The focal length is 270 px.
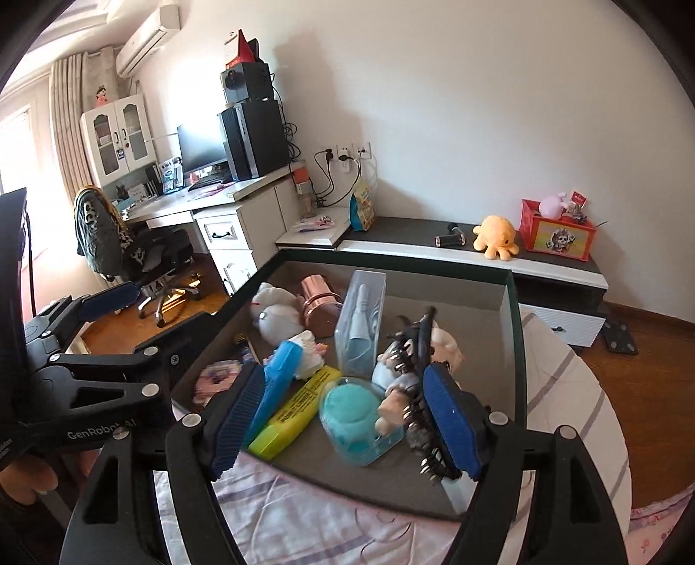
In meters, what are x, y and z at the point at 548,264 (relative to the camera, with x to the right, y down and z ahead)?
(0.796, -0.127, 0.803)

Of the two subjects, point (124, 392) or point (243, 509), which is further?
point (243, 509)

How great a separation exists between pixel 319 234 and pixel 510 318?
1.001 metres

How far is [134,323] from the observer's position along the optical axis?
156.9 centimetres

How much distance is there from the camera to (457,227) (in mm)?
1063

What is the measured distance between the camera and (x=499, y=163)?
2.971ft

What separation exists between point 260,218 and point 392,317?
3.137 feet

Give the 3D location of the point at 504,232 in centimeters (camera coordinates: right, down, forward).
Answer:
(60.0, -24.1, 84.2)

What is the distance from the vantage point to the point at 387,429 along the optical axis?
0.145 m

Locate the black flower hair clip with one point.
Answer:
(419, 374)

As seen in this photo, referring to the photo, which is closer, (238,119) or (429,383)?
(429,383)

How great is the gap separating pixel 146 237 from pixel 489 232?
186.6 centimetres

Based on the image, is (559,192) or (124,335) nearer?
(559,192)

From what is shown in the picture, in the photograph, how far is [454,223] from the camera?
3.544ft

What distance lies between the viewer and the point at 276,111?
1036 mm

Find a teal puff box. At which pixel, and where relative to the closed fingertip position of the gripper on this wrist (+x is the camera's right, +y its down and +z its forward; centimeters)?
(356, 417), offset (0.9, 4.6, 4.3)

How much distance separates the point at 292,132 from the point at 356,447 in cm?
142.5

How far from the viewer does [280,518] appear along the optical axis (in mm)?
139

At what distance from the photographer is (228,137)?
0.950 meters
